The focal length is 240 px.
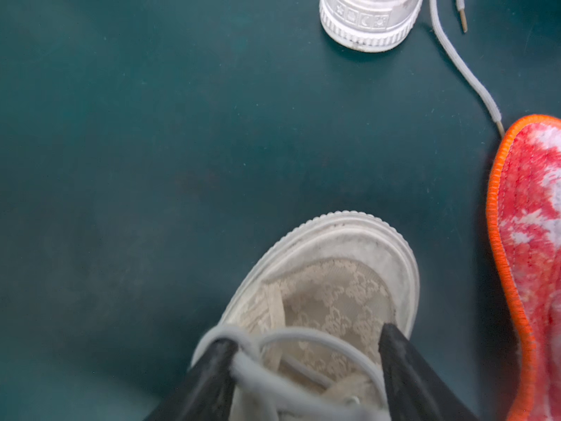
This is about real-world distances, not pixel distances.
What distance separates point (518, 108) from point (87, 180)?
1.168 ft

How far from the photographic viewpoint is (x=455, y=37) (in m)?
0.19

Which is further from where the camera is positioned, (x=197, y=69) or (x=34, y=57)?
(x=34, y=57)

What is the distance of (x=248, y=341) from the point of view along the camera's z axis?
8.7cm

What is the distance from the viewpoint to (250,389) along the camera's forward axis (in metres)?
0.08

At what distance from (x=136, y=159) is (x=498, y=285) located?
0.29 m

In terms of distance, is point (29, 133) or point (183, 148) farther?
point (29, 133)

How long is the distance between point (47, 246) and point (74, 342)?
2.95 inches

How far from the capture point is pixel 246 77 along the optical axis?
20.7cm

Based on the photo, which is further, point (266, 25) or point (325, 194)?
point (266, 25)

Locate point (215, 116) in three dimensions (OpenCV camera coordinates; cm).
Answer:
(-5.4, -7.4, 20.5)

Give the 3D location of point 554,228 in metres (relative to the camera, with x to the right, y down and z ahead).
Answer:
(0.187, 0.012, 0.144)

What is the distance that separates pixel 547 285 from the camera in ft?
0.45

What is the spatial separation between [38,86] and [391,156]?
1.050 ft

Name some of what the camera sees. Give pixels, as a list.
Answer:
- beige lace shoe [333, 291]

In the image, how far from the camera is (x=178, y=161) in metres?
0.20

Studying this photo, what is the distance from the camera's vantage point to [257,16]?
0.22 m

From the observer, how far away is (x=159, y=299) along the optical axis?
0.615 feet
